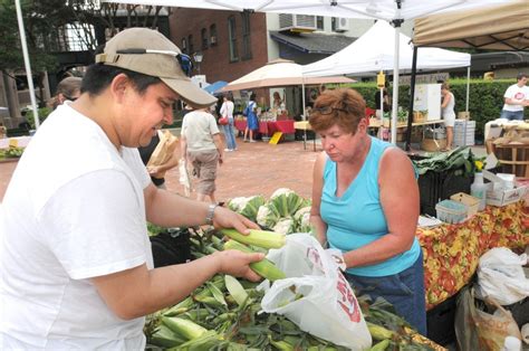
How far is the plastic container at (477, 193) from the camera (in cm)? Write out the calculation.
Edge pixels: (482, 172), (479, 210)
Actual span ≈ 33.7 cm
Apparent span = sqrt((482 - 479)^2 + (210 - 172)^2) = 38 px
Focal length ≈ 430 px
Distance from the camera = focal length * actual span / apparent span = 430 * 33.7 / 38 = 381.3 cm
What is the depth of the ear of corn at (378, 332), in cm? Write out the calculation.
Edge pixels: (366, 325), (393, 334)
Actual span ≈ 11.0 cm
Apparent span = sqrt((393 - 366)^2 + (334 - 325)^2) = 28 px
Distance from the camera = focal length * actual span / apparent span = 430 * 11.0 / 28 = 168.9 cm
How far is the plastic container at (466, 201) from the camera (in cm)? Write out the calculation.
Edge pixels: (457, 193), (476, 213)
Actual span ≈ 23.3 cm
Apparent span = sqrt((476 - 457)^2 + (213 - 193)^2) = 28 px
Distance from the camera = focal length * actual span / apparent span = 430 * 23.3 / 28 = 357.8 cm
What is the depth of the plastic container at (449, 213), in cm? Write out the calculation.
Edge pixels: (435, 210), (468, 210)
Actual span ≈ 26.4 cm
Apparent span = 468 - 435 = 33 px
Distance from the camera = focal length * actual span / apparent span = 430 * 26.4 / 33 = 344.0 cm
